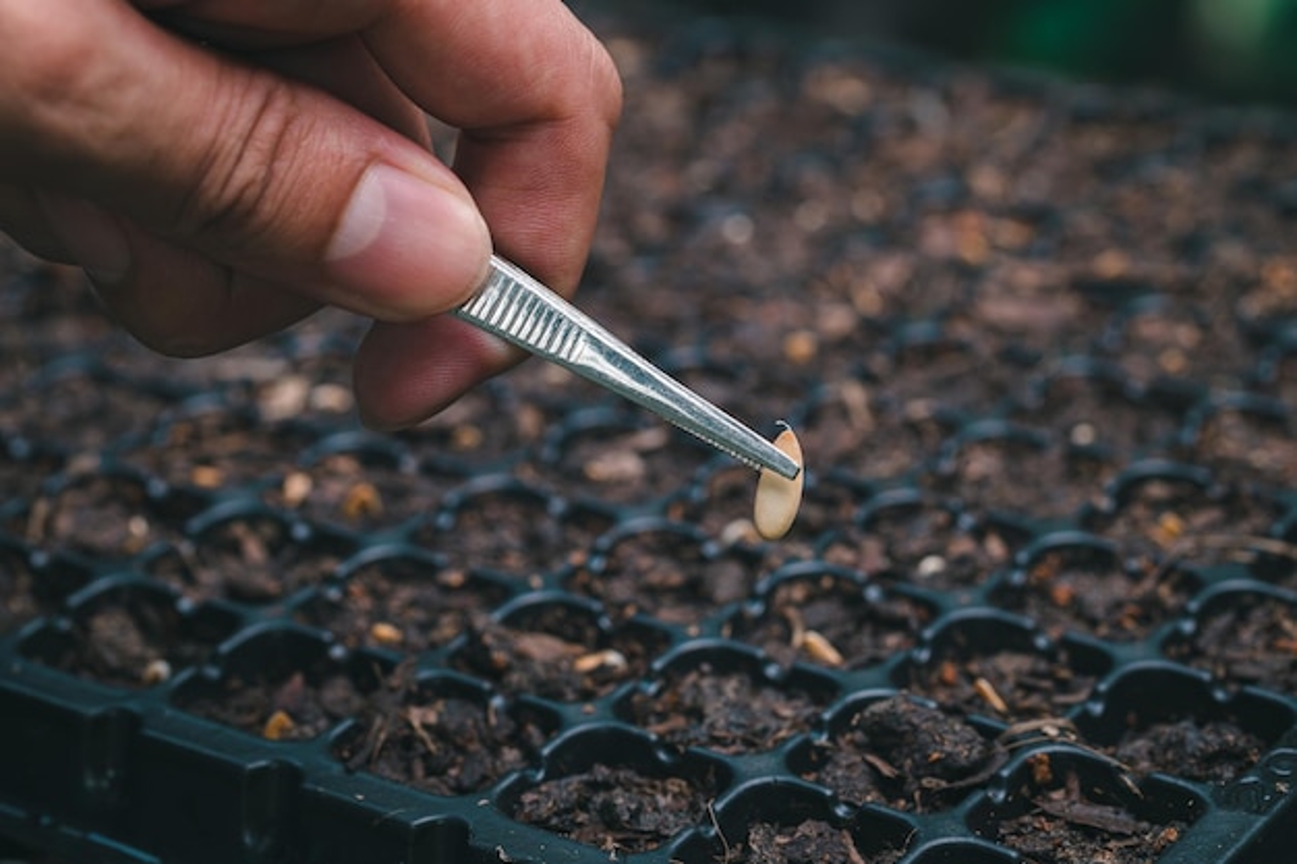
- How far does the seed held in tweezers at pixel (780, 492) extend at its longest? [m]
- 0.013m.
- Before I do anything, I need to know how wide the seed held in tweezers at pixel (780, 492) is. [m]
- 0.005m.
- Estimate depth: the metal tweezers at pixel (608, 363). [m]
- 0.281m.
